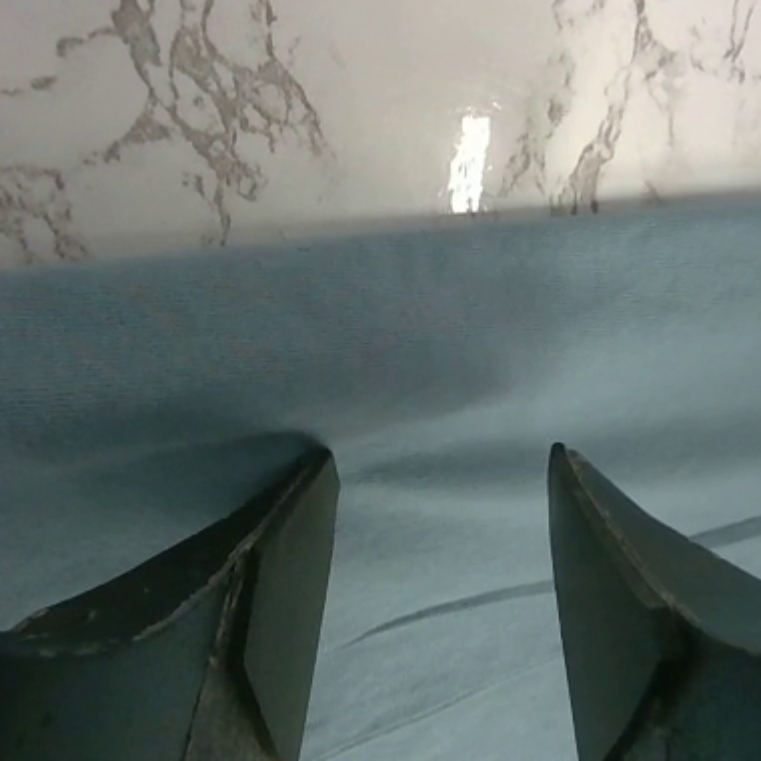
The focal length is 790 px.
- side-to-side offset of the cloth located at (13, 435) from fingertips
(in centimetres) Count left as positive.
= 6.2
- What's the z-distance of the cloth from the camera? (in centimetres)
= 11.5
